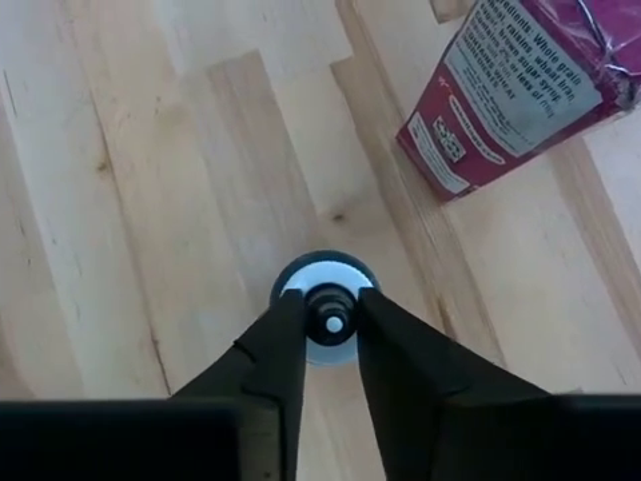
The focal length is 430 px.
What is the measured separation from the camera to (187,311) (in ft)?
0.675

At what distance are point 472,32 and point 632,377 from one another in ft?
0.583

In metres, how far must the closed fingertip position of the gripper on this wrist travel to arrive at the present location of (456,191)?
0.098

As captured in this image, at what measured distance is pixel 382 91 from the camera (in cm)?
21.2

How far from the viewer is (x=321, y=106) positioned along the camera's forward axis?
212 millimetres

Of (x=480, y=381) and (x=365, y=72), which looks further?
(x=365, y=72)

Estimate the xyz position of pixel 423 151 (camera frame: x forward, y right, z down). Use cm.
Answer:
(18.4, 4.3, -3.7)

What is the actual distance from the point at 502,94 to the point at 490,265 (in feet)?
0.358

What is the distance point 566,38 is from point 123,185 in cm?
19.1

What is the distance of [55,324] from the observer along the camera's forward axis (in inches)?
8.10

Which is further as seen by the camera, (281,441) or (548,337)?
(548,337)

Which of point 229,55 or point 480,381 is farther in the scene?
point 229,55

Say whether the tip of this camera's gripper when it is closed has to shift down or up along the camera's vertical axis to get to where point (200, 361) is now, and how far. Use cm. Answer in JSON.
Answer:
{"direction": "down", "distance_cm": 3.9}

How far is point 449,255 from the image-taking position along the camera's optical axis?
0.677 ft

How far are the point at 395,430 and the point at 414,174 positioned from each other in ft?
0.487

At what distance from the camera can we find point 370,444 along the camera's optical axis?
0.201 meters

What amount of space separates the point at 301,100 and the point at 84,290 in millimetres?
141

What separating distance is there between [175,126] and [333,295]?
0.479 feet

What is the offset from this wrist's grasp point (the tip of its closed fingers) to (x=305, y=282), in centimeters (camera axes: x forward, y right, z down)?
(0.2, -0.9, -0.7)

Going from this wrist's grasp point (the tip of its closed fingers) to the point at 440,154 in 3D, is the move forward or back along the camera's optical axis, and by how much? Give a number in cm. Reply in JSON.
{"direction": "forward", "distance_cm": 6.0}

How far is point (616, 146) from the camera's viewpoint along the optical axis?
0.209 meters

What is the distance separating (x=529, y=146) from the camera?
0.384 ft

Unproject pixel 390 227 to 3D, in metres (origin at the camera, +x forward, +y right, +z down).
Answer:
(0.208, 0.033, -0.006)

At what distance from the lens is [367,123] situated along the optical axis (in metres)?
0.211

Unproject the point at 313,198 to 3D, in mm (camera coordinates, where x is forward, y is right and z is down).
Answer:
(209, -4, -20)
